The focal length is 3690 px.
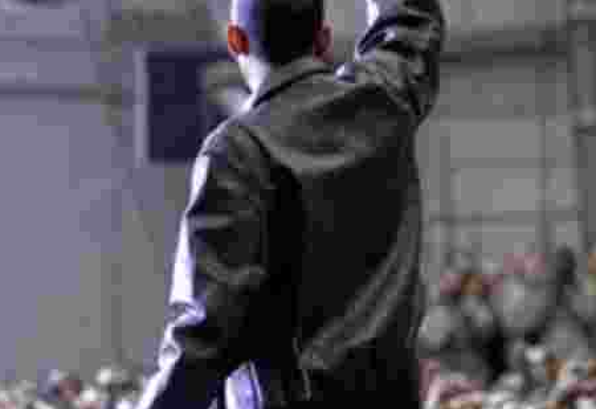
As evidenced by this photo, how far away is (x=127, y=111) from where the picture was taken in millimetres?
25534

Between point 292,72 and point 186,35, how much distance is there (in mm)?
19105

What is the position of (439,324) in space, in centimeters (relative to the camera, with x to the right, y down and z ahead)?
(82, 70, 2151)

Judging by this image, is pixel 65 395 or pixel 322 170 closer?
pixel 322 170

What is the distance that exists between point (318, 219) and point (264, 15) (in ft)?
1.11

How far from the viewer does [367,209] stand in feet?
18.9

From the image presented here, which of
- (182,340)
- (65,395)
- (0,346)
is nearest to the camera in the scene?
(182,340)

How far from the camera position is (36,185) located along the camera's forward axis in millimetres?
25229

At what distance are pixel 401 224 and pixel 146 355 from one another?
20.0 m

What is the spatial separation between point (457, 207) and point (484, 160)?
401 mm

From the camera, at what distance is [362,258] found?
226 inches

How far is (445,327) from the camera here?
21512 mm

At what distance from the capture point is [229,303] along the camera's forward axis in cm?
551

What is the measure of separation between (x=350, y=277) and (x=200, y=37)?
19.0m

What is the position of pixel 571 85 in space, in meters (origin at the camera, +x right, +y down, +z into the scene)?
(1.99, -0.87, 26.90)

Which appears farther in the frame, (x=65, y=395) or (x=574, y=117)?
(x=574, y=117)

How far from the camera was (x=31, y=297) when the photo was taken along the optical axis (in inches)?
993

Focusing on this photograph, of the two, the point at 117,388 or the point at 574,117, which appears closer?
the point at 117,388

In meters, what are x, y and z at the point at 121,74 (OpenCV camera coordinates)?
(-1.22, -0.89, 25.42)

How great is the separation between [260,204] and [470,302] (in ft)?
53.2

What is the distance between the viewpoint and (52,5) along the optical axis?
85.0 feet

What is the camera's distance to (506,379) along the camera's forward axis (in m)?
20.1

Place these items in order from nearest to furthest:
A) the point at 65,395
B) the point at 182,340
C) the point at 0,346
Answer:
1. the point at 182,340
2. the point at 65,395
3. the point at 0,346
